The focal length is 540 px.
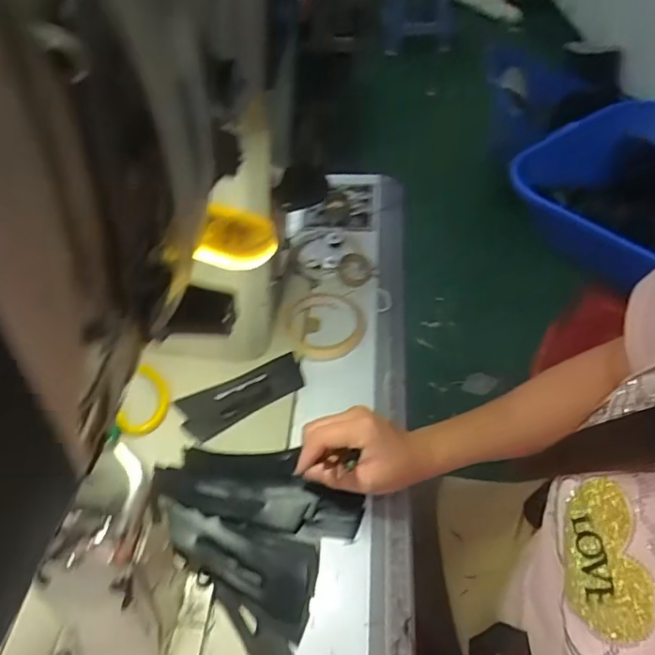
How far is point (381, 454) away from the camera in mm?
437

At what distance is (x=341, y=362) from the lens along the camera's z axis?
23.17 inches

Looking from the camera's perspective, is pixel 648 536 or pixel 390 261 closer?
pixel 648 536

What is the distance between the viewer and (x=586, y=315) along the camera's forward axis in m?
1.091

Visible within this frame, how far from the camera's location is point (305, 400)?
553 mm

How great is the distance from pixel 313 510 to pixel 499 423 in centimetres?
18.1

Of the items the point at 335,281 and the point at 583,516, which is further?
the point at 335,281

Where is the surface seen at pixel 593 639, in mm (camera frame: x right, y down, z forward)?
(135, 158, 272)

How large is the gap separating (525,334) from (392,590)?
1.226 metres

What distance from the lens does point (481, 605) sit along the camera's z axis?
1.751 ft

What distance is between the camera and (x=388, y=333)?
2.023 ft

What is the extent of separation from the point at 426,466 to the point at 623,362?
7.70 inches

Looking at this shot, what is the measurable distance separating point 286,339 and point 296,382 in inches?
2.12

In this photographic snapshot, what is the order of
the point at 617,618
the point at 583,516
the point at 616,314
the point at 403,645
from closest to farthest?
1. the point at 617,618
2. the point at 583,516
3. the point at 403,645
4. the point at 616,314

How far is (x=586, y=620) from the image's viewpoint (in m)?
0.278

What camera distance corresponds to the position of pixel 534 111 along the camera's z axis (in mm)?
1855

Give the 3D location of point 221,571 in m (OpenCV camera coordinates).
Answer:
(-0.080, 0.185, 0.408)

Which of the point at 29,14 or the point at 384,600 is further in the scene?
the point at 384,600

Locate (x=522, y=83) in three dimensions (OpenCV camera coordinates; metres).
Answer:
(0.677, -0.846, 1.864)

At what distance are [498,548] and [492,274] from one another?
115.3cm

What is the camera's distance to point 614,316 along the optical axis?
1003mm

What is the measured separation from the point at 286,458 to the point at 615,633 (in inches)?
11.65

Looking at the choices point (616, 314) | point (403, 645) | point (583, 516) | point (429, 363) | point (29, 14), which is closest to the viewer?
point (29, 14)
